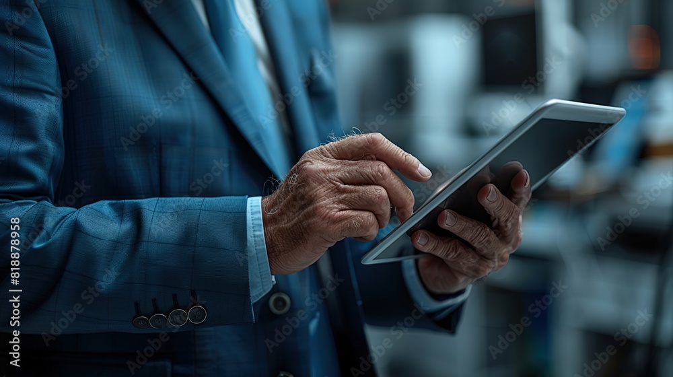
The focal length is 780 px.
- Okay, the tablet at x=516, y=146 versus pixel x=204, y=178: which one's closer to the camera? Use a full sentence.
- When the tablet at x=516, y=146 and pixel x=204, y=178 are compared by distance to the camera, the closer is the tablet at x=516, y=146.
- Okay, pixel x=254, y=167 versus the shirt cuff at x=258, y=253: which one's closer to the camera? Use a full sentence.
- When pixel x=254, y=167 and the shirt cuff at x=258, y=253 are compared by distance to the camera, the closer is the shirt cuff at x=258, y=253.
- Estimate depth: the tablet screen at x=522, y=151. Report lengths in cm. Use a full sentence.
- The tablet screen at x=522, y=151 sits 64.3 centimeters from the camera.
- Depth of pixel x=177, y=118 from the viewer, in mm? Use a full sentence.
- The range from the camera to pixel x=177, y=118 is 725 millimeters.
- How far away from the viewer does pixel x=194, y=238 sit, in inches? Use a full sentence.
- In camera coordinates, pixel x=194, y=238 has a depth of 25.8 inches.
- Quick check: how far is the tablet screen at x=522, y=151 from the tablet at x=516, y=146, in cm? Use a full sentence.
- As the crow flies, the tablet screen at x=522, y=151 to the tablet at x=516, y=146 is 2.3 centimeters.
